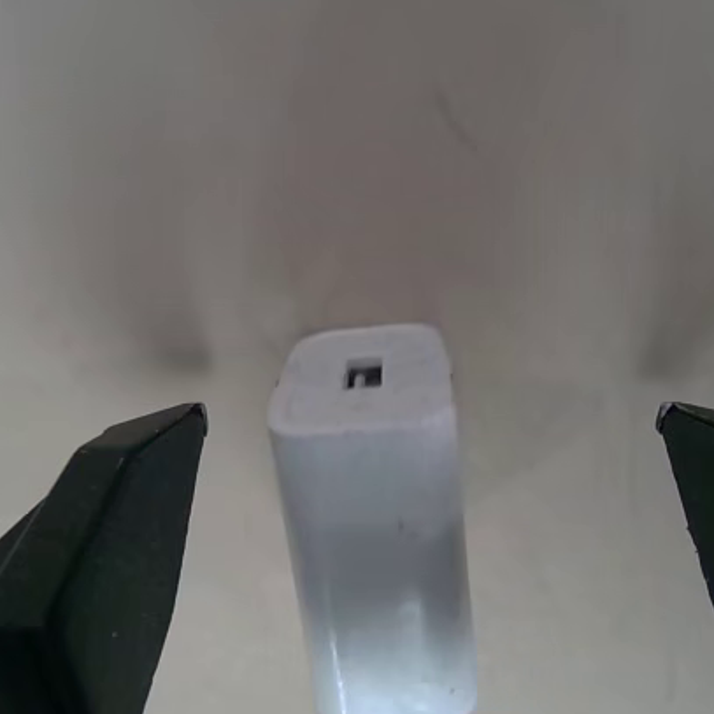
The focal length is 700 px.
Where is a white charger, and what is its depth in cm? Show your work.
Location: (376, 542)
Edges: (289, 546), (464, 520)
Span in the image = √((464 - 289)² + (546 - 520)²) = 177 px
Real span ≈ 2.5 cm
Depth = focal length × real span / span in the image = 700 × 2.5 / 177 = 9.9 cm
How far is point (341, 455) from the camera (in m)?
0.091
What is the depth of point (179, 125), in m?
0.101
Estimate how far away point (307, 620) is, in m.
0.102
